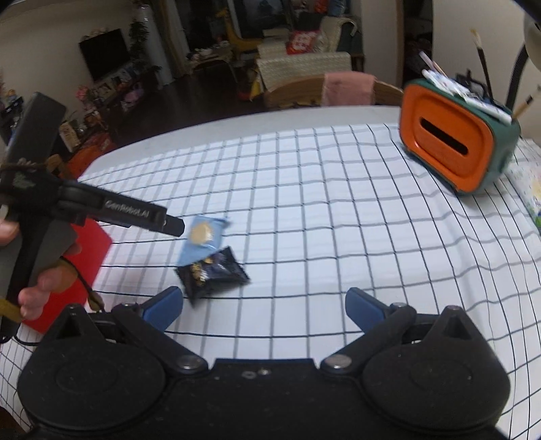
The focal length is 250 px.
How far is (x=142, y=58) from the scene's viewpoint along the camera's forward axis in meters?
3.212

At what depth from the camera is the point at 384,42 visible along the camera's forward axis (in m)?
1.389

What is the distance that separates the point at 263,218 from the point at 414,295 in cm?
22.5

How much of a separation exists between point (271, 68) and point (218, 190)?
64.23 inches

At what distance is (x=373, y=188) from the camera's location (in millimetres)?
357

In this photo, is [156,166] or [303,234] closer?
[303,234]

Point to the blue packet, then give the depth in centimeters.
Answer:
(202, 238), 33.1 centimeters

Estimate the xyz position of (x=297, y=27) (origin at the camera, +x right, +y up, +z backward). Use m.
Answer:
(0.515, 3.272, -3.052)

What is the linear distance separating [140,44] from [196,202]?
450.9 centimetres

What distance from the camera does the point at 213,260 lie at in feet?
0.953

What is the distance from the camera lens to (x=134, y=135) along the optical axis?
249.4 centimetres

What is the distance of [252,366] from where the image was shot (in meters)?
0.056

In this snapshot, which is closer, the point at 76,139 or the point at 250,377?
the point at 250,377

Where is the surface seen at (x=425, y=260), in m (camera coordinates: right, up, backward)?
(0.200, -0.036, -0.268)

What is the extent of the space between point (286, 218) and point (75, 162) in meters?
2.220

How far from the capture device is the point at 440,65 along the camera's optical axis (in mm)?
677

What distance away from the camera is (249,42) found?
3.490 meters

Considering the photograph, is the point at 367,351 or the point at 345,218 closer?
the point at 367,351
